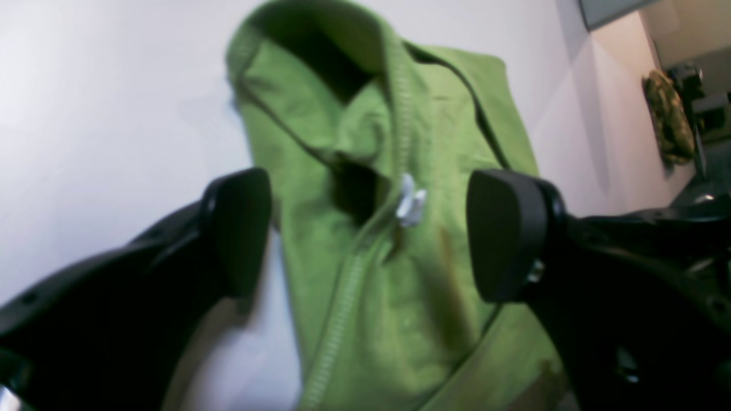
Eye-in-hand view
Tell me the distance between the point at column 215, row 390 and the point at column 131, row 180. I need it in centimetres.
7.9 centimeters
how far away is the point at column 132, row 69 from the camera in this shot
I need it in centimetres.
11.1 centimeters
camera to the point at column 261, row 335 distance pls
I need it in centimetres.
11.9 centimeters
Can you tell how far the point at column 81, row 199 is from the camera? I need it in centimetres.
9.7 centimeters
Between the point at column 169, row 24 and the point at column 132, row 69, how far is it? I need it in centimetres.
2.5 centimeters
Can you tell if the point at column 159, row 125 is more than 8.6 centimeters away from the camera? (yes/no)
yes
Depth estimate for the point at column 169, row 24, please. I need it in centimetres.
12.1 centimeters
